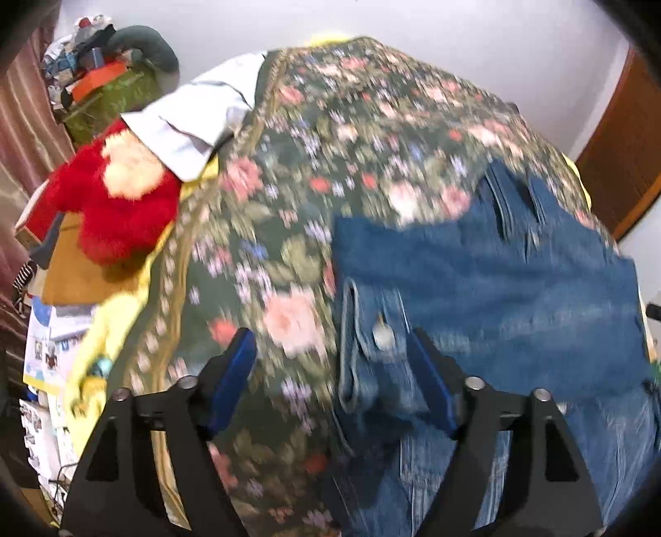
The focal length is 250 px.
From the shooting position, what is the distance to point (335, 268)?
0.23m

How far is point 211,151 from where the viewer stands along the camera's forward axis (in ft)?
1.10

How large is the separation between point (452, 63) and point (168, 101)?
1448 millimetres

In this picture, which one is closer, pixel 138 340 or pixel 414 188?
pixel 138 340

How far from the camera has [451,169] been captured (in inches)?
11.44

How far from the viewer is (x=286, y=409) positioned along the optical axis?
0.16 m

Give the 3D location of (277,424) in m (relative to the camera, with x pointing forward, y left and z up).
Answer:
(0.154, 0.038, -0.113)

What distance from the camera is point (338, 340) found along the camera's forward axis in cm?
20.3

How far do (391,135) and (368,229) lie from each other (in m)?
0.17

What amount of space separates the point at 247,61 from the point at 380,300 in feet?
2.10

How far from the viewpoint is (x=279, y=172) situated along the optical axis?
0.27m

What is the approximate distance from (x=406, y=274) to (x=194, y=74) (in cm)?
156.5

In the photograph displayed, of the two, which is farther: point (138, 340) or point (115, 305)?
point (115, 305)

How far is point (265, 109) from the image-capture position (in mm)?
370

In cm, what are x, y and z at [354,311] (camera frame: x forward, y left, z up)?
(20.1, -1.8, -3.6)

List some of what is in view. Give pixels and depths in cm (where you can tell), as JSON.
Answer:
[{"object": "wooden door", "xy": [620, 165]}, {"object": "folded white garment", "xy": [194, 120], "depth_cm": 33.7}, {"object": "dark floral bedspread", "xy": [314, 157], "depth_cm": 29.2}, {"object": "red plush toy", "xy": [112, 203]}]

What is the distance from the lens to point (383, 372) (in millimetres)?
181

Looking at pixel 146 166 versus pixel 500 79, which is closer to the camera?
pixel 146 166
